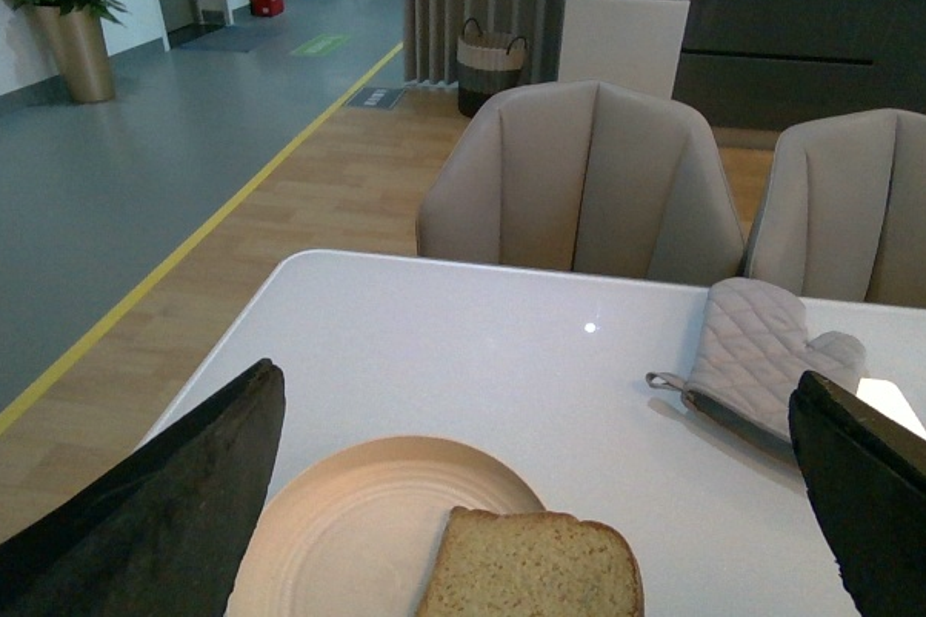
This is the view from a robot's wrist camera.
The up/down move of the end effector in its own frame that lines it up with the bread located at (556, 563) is 29.7 centimeters down.
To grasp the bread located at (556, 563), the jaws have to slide right.
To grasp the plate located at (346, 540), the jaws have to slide left.
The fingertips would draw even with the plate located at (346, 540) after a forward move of 21.1 centimeters.
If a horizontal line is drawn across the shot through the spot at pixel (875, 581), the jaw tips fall above it.
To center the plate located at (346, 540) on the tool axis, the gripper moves 10.6 centimeters left and 34.2 centimeters down.
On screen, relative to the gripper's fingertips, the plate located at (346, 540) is lower.
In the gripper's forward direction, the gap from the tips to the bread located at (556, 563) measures 16.3 centimeters.
